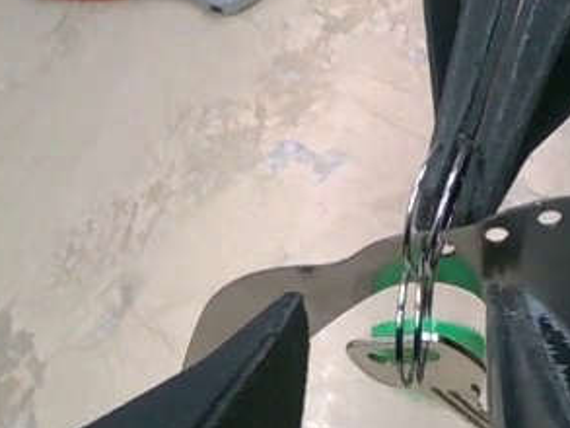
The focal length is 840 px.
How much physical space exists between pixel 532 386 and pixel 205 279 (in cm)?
45.5

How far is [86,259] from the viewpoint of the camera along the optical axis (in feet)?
1.950

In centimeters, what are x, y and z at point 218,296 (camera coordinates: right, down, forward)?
(-3.7, 5.0, 53.8)

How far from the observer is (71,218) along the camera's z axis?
623mm

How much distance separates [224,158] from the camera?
0.608 m

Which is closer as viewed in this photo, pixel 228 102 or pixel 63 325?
pixel 63 325

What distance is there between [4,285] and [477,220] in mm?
513

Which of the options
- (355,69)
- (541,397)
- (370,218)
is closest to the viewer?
(541,397)

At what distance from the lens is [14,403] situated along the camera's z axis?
1.789 feet

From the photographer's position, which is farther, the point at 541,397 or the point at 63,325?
the point at 63,325

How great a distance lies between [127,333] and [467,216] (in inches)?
16.87

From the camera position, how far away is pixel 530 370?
107 millimetres

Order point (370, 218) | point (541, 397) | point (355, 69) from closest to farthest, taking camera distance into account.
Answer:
point (541, 397) → point (370, 218) → point (355, 69)

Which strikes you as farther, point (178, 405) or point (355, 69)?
point (355, 69)

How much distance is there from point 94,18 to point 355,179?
328 millimetres

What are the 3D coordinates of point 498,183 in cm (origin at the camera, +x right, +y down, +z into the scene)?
(3.7, -0.5, 14.2)

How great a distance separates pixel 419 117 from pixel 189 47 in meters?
0.220

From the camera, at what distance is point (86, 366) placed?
21.39 inches

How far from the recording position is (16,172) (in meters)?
0.670

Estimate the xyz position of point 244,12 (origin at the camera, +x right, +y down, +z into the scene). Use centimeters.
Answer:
(-3.1, -16.6, 70.0)

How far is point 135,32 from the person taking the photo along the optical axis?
2.398 ft

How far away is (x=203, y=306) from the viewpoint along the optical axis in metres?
0.540

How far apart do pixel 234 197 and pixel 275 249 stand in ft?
0.189
